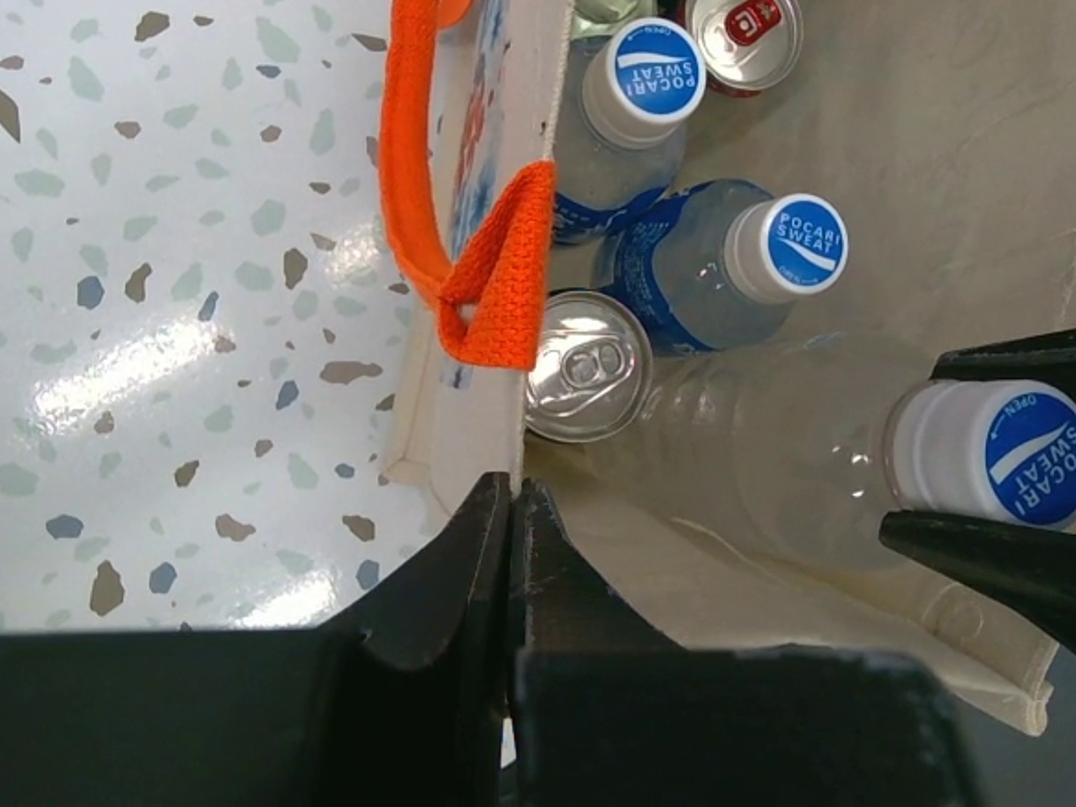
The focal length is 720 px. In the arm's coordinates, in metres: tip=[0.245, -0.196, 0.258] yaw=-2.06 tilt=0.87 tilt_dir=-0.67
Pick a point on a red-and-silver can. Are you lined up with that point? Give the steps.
Red-and-silver can: at (741, 13)
Where the gripper would land if lowered vertically: (435, 420)
Gap right in the picture ≈ 0.109 m
Gap up in the picture ≈ 0.168 m
Picture right, in the arm's axes = (cos(yaw), sin(yaw)) = (cos(-2.06), sin(-2.06)) = (-0.470, -0.883)
Picture up, in the arm's axes = (-sin(yaw), cos(yaw)) = (0.883, -0.470)
Move = gap right · picture right + gap up · picture up = 0.109 · (-0.470, -0.883) + 0.168 · (0.883, -0.470) = (0.097, -0.175) m
New position = tip + move = (0.245, -0.196) + (0.097, -0.175) = (0.342, -0.371) m
Length of the move = √(0.097² + (-0.175)²) = 0.200 m
Lined up (within 0.02 m)? 0.200 ≥ 0.02, so no
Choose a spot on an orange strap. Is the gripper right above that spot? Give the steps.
Orange strap: at (500, 273)
Where the gripper would land if lowered vertically: (435, 420)
Gap right in the picture ≈ -0.006 m (measured parallel to the ground, though from here the point appears right of the landing spot)
Gap up in the picture ≈ 0.042 m
Picture right, in the arm's axes = (cos(yaw), sin(yaw)) = (cos(-2.06), sin(-2.06)) = (-0.470, -0.883)
Picture up, in the arm's axes = (-sin(yaw), cos(yaw)) = (0.883, -0.470)
Move = gap right · picture right + gap up · picture up = -0.006 · (-0.470, -0.883) + 0.042 · (0.883, -0.470) = (0.040, -0.014) m
New position = tip + move = (0.245, -0.196) + (0.040, -0.014) = (0.285, -0.210) m
Length of the move = √(0.040² + (-0.014)²) = 0.042 m
Lined up (within 0.02 m)? 0.042 ≥ 0.02, so no
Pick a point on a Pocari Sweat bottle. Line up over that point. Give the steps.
Pocari Sweat bottle: at (636, 83)
Where the gripper would land if lowered vertically: (435, 420)
Gap right in the picture ≈ 0.039 m
Gap up in the picture ≈ 0.103 m
Picture right, in the arm's axes = (cos(yaw), sin(yaw)) = (cos(-2.06), sin(-2.06)) = (-0.470, -0.883)
Picture up, in the arm's axes = (-sin(yaw), cos(yaw)) = (0.883, -0.470)
Move = gap right · picture right + gap up · picture up = 0.039 · (-0.470, -0.883) + 0.103 · (0.883, -0.470) = (0.073, -0.083) m
New position = tip + move = (0.245, -0.196) + (0.073, -0.083) = (0.318, -0.279) m
Length of the move = √(0.073² + (-0.083)²) = 0.111 m
Lined up to begin with (within 0.02 m)? 0.111 ≥ 0.02, so no
